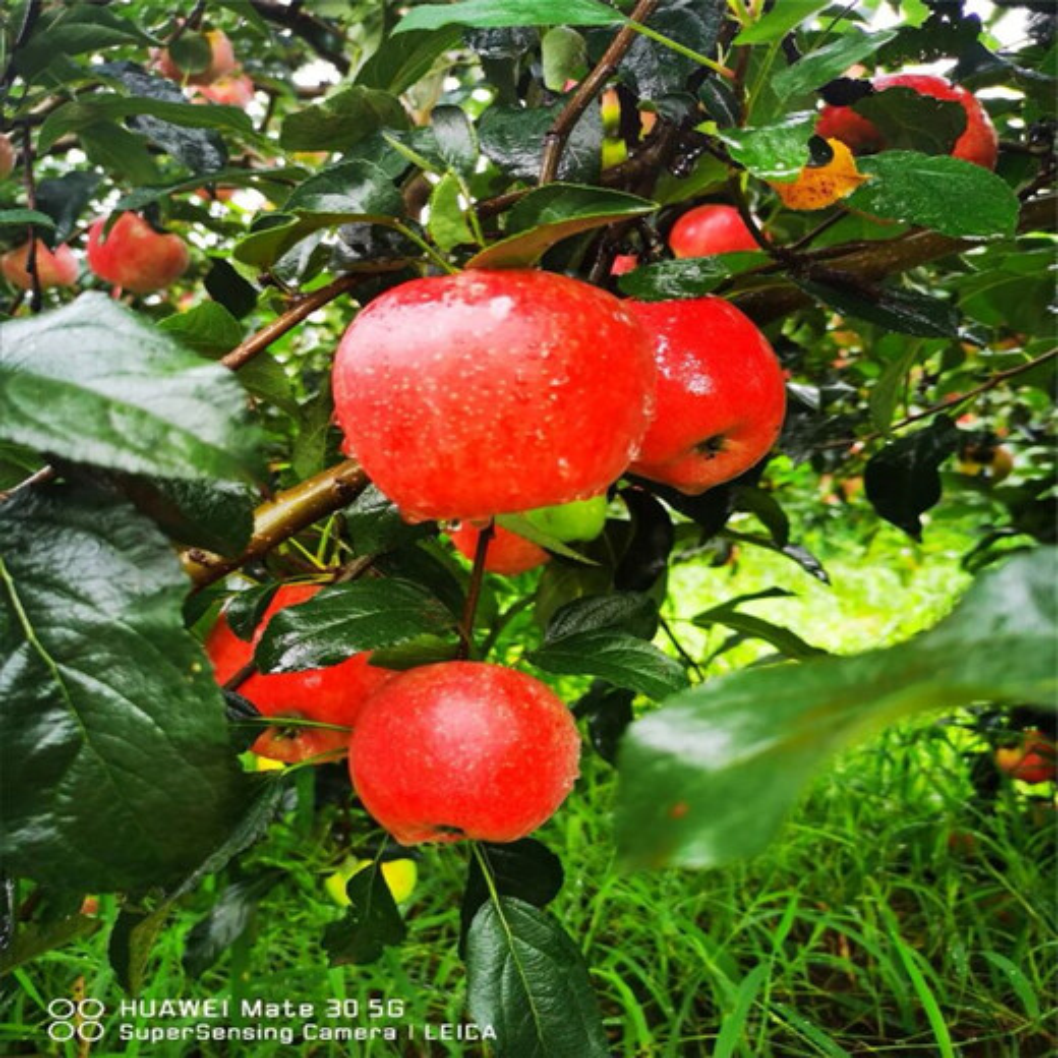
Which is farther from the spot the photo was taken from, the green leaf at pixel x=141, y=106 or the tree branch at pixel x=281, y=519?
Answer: The green leaf is further.
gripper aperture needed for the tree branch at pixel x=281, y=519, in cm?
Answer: I'd estimate 1.2 cm.
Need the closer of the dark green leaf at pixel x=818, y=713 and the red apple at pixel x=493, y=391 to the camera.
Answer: The dark green leaf is the nearer one.
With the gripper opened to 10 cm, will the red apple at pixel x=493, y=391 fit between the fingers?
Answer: yes
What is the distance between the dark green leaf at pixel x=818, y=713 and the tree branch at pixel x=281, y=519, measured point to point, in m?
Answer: I get 0.235 m.
